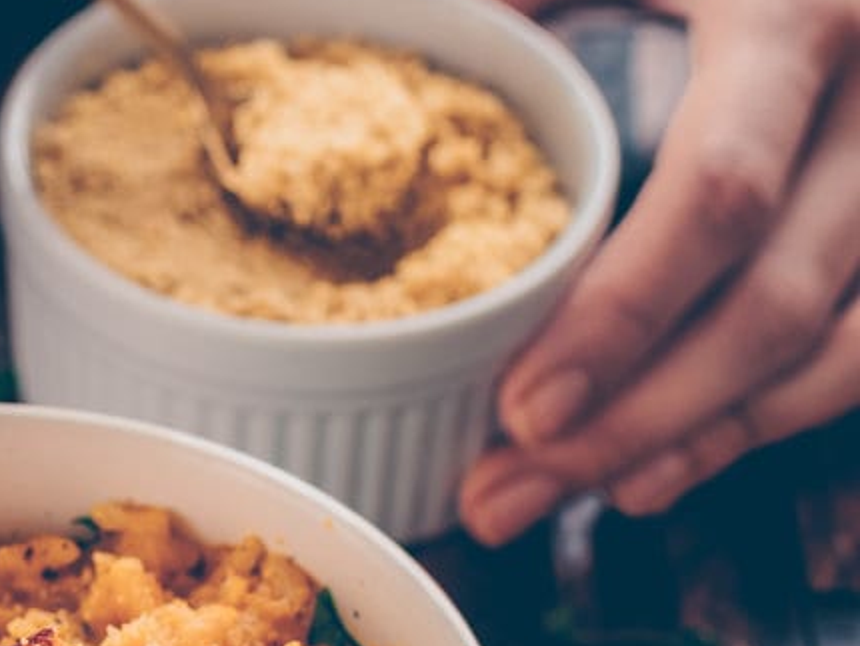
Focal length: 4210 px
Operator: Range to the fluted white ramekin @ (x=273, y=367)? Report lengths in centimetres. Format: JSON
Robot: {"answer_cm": 56.5}
